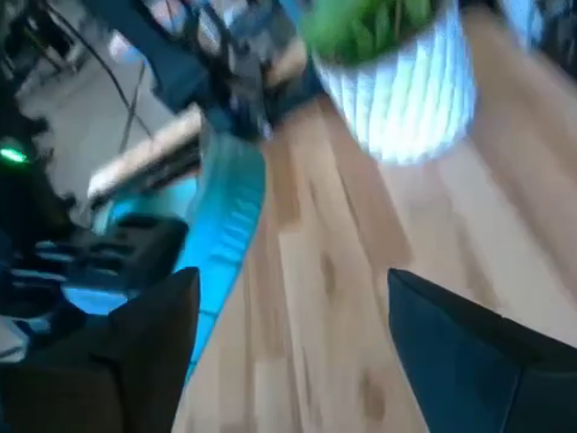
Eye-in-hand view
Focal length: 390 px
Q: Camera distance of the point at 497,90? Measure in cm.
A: Approximately 41.6 cm.
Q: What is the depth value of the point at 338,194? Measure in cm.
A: Approximately 45.3 cm.
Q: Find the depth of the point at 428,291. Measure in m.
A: Somewhere near 0.091 m.
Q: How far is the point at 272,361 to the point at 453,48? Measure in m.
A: Close to 0.322 m.
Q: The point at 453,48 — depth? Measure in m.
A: Looks like 0.332 m.
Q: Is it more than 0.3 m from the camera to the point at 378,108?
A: yes
